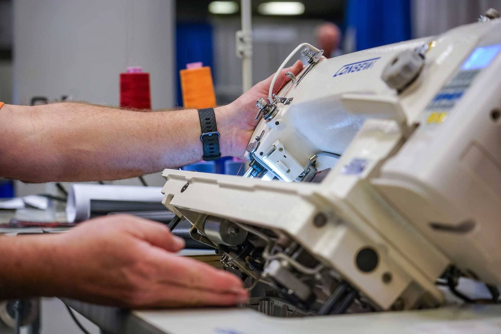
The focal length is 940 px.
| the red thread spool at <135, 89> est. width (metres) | 0.07 |
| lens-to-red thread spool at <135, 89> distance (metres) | 2.12 |
